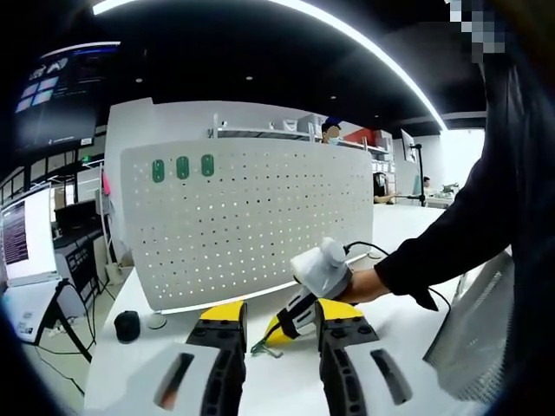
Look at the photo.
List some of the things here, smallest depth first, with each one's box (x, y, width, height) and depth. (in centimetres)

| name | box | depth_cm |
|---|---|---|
| green oval pegboard piece | [152, 159, 13, 24] | 29.6 |
| green oval pegboard piece | [176, 156, 14, 23] | 31.6 |
| green oval pegboard piece | [201, 154, 13, 23] | 33.9 |
| white pegboard | [121, 139, 252, 171] | 35.5 |
| white monitor | [401, 129, 16, 34] | 166.5 |
| white metal shelf | [217, 127, 93, 14] | 215.6 |

